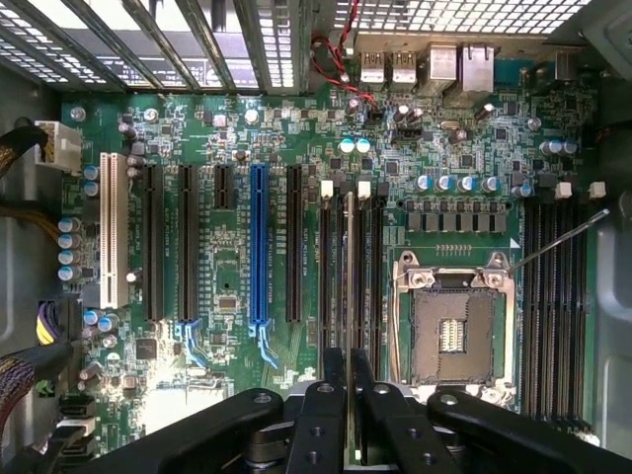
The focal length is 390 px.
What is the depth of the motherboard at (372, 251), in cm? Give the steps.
Actual size ≈ 30.8 cm
Endpoints: (59, 273), (590, 237)
Apparent size = √((590 − 59)² + (273 − 237)²) = 532 px
Distance = focal length × actual size / apparent size = 390 × 30.8 / 532 = 22.6 cm
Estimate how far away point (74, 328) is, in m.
0.22
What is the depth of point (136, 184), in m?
0.22
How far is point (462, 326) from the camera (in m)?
0.23
